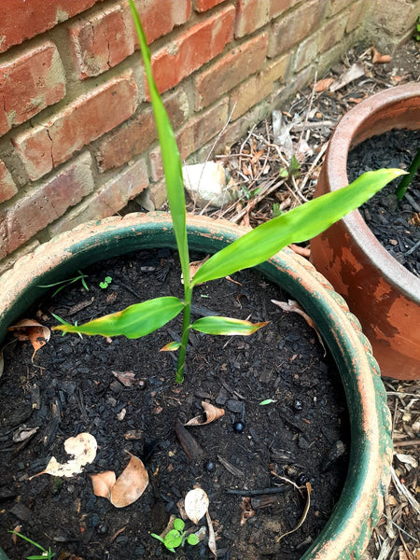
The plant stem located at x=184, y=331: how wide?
6 millimetres.
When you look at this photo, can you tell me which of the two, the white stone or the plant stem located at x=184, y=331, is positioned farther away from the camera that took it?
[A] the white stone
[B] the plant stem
A
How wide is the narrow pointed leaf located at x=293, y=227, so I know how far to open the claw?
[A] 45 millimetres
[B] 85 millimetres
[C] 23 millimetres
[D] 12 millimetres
C
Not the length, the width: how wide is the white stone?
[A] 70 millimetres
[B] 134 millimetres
A
